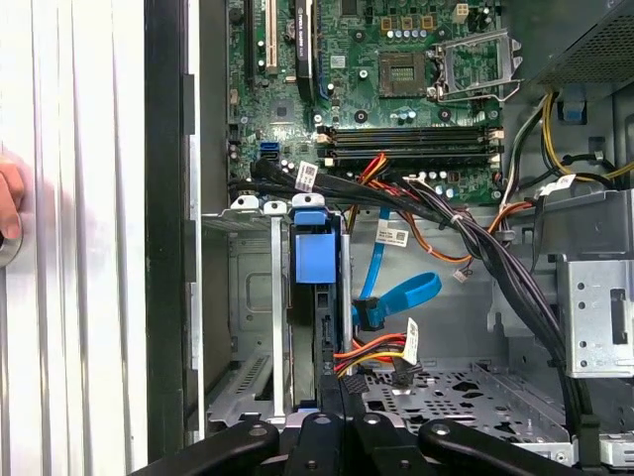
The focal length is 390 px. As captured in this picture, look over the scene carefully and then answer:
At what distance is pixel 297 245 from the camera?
0.21m

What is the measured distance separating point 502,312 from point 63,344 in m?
0.40

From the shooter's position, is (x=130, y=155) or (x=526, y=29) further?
(x=130, y=155)

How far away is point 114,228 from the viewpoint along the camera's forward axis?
1.232 ft

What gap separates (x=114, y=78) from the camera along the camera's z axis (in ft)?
1.24

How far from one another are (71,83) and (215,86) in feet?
0.58

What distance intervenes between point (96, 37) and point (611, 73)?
0.46 meters

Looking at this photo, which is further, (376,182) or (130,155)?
(130,155)

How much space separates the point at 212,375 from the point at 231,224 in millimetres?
109

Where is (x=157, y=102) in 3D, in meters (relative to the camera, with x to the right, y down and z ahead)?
(-0.079, -0.070, 0.197)

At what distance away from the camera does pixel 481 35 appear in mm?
334

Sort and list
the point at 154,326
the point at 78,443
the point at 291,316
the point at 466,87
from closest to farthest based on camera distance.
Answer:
the point at 154,326 → the point at 291,316 → the point at 466,87 → the point at 78,443

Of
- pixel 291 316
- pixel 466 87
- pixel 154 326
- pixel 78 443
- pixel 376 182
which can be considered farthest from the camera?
pixel 78 443

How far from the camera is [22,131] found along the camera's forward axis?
0.38 metres

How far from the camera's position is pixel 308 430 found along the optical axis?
0.11 m

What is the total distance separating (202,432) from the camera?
19.8 cm

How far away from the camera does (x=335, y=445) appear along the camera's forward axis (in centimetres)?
9.9

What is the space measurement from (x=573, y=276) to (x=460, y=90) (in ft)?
0.66

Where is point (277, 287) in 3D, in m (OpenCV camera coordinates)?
(-0.020, 0.024, 0.213)

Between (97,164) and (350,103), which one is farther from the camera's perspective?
(97,164)

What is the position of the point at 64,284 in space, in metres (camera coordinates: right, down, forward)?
(-0.241, 0.040, 0.375)

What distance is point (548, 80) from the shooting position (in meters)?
0.31

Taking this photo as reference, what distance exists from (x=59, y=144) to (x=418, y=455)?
1.377 ft
